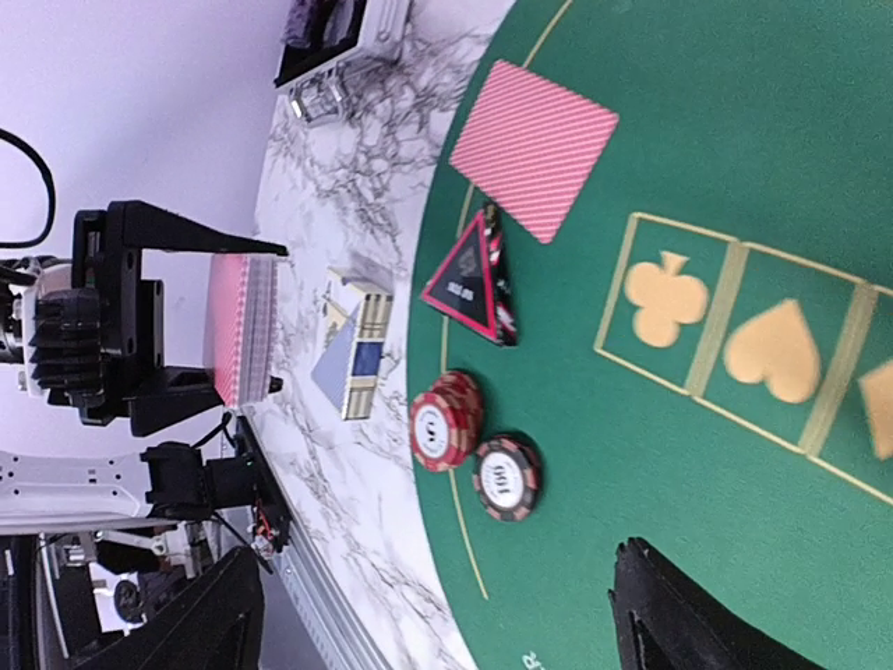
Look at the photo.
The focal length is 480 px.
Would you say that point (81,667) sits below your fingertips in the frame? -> Yes
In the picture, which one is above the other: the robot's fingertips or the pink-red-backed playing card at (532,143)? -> The pink-red-backed playing card at (532,143)
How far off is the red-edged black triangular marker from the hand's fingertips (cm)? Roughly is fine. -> Approx. 15 cm
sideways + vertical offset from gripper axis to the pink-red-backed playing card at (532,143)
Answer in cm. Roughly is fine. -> Right 4 cm, then up 7 cm
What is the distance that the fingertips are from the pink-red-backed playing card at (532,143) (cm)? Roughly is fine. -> Approx. 18 cm
